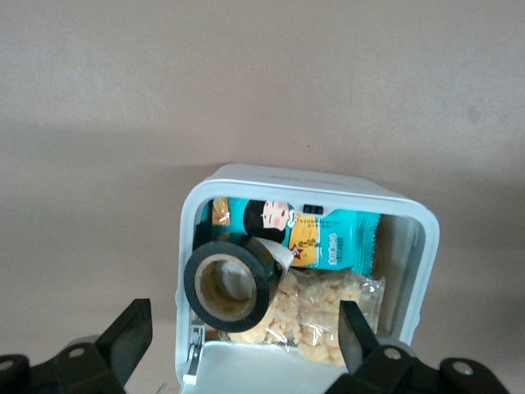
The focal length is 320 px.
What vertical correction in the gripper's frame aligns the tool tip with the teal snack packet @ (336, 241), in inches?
1.4 inches up

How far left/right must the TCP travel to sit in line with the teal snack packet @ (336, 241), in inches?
2.1 inches to the right

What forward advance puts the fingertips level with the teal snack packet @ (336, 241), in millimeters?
about 30 millimeters

